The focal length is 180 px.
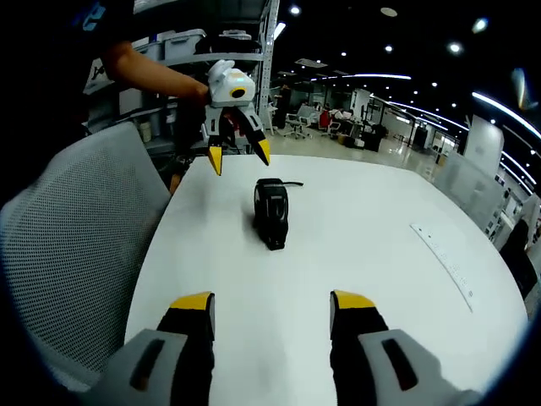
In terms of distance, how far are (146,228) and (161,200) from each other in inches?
3.33

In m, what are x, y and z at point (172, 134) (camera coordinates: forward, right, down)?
(0.970, -0.674, -0.491)

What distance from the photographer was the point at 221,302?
19.3cm

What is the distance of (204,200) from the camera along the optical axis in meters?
0.371

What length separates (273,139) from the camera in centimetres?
398.9

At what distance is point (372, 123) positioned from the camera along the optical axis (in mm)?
4352

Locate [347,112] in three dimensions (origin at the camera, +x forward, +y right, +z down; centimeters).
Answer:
(455.8, 221.9, -293.3)

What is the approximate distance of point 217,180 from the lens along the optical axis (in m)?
0.452

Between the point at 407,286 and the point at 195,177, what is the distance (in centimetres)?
54.9

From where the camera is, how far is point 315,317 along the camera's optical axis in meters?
0.187

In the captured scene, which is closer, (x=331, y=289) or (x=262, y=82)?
(x=331, y=289)

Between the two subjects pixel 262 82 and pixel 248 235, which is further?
pixel 262 82

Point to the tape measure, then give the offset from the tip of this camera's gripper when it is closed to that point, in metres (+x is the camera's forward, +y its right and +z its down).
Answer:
(272, 211), offset (0.137, -0.006, -0.059)

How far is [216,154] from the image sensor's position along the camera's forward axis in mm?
275

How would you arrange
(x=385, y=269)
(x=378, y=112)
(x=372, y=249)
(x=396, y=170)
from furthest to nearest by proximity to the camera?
(x=378, y=112) > (x=396, y=170) > (x=372, y=249) > (x=385, y=269)

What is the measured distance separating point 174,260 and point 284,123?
4.921 metres

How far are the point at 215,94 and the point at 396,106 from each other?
22.216 ft

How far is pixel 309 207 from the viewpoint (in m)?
0.385
